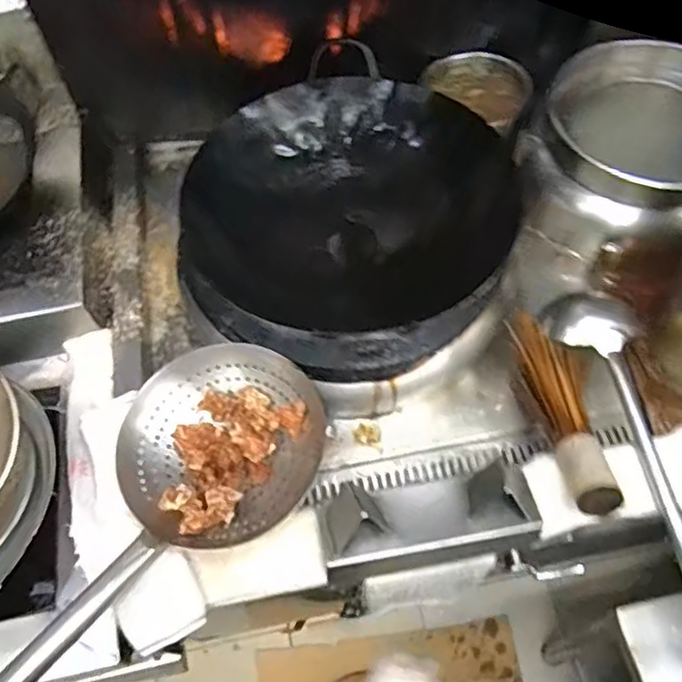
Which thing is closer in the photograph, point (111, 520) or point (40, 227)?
point (111, 520)

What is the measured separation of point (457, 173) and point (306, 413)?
37.7 centimetres

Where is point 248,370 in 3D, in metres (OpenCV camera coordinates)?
(-0.118, 0.037, 0.796)

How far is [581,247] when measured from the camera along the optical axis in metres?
0.955

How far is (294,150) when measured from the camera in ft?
2.870

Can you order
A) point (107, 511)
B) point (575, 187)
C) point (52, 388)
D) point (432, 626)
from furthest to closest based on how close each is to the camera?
point (432, 626) > point (575, 187) > point (52, 388) > point (107, 511)

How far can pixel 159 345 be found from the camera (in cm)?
89.4

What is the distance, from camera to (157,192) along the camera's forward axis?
3.421 feet

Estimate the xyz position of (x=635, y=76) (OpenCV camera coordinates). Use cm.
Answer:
(43.0, -38.7, 91.4)

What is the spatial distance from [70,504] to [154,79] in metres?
0.616

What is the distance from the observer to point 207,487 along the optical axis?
0.712m

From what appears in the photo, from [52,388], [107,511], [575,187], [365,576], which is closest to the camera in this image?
[365,576]

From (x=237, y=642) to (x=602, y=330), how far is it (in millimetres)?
997

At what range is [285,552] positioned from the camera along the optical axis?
68.9cm

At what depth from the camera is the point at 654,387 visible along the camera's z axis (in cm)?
83.3

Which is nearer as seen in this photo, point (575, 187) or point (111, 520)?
point (111, 520)

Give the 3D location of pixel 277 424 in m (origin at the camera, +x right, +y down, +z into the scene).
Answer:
(-0.077, 0.100, 0.751)

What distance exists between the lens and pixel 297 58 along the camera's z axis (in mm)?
904

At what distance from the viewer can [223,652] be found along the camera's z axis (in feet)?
4.294

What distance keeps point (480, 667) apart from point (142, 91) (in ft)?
4.043

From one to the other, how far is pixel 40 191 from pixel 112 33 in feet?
0.784

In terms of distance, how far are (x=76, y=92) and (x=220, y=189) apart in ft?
1.028

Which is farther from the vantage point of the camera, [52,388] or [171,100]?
[171,100]
